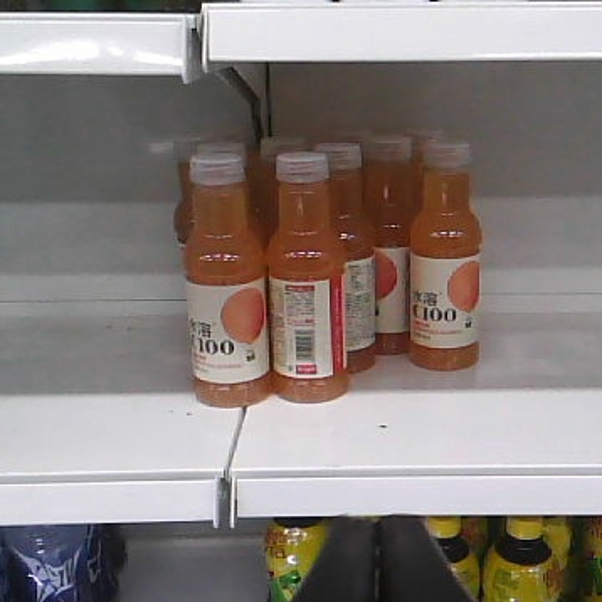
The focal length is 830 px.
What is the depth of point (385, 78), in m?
0.805
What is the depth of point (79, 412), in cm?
67.0
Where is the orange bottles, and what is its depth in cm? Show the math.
Pixel: (310, 279)
Edges: (303, 151), (310, 402)
Apparent size = √((310 − 303)² + (402 − 151)²) = 251 px
Real size ≈ 19.7 cm
Distance = focal length × real size / apparent size = 830 × 19.7 / 251 = 65.1 cm
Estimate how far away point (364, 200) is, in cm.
72.9
